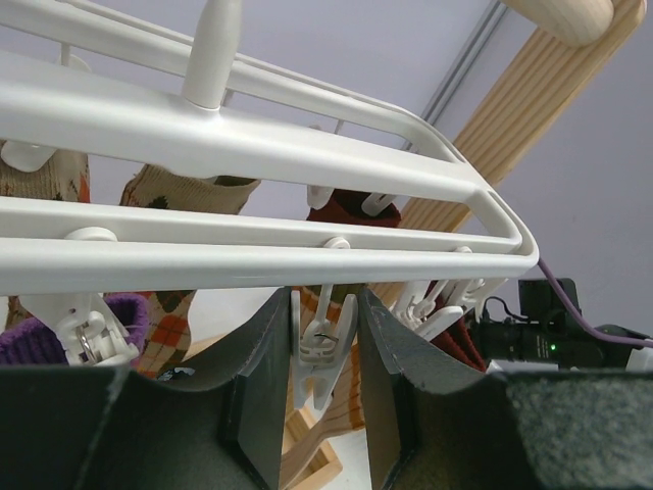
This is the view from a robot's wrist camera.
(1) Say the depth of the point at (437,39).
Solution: 74 centimeters.
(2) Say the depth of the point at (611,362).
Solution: 46 centimeters.
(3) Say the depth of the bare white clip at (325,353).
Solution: 15 centimeters.
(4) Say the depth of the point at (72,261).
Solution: 9 centimeters.
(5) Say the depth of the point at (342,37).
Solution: 61 centimeters.
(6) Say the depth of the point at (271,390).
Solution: 9 centimeters.
